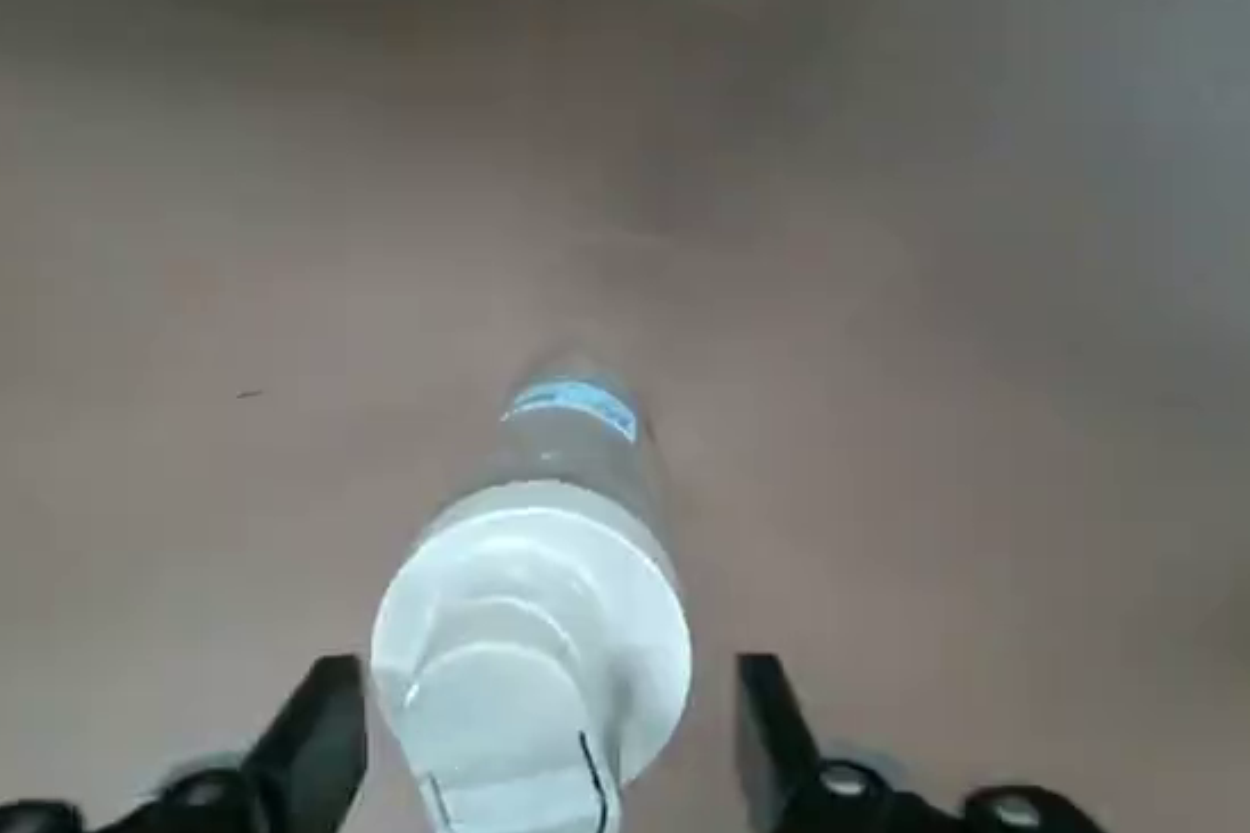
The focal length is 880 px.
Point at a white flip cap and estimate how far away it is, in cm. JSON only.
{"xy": [529, 683], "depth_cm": 12.7}
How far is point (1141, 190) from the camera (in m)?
0.368
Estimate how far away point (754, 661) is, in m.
0.140
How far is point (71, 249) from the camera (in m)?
0.373
